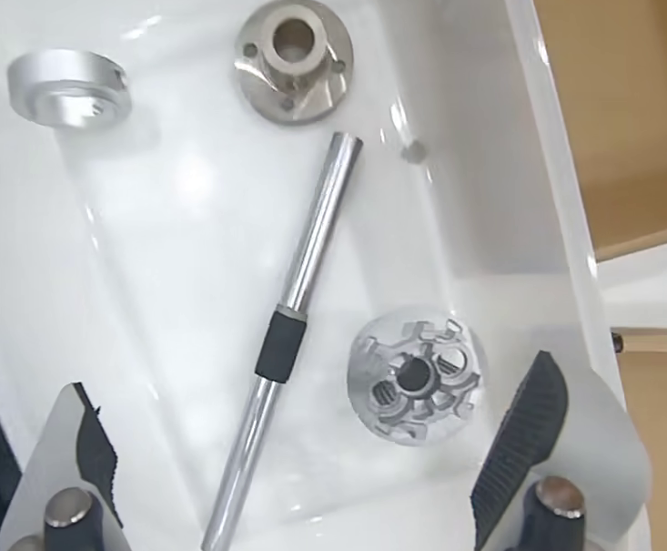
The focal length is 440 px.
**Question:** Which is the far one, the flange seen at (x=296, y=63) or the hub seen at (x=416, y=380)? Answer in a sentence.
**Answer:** For the flange seen at (x=296, y=63) versus the hub seen at (x=416, y=380), the deeper object is the flange.

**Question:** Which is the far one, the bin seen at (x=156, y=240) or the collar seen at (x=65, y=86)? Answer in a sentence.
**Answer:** For the bin seen at (x=156, y=240) versus the collar seen at (x=65, y=86), the deeper object is the bin.

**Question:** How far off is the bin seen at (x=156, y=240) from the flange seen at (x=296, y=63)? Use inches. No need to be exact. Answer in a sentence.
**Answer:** The distance separating the flange seen at (x=296, y=63) and the bin seen at (x=156, y=240) is roughly 4 inches.

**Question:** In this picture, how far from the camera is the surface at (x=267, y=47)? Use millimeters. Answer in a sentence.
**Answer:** The distance from the camera to the surface at (x=267, y=47) is 214 millimeters.

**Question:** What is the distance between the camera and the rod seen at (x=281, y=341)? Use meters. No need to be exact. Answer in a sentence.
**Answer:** The rod seen at (x=281, y=341) is at a depth of 0.21 meters.

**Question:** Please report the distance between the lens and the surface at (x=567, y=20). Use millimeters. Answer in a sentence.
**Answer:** Relative to the camera, the surface at (x=567, y=20) sits at a depth of 227 millimeters.

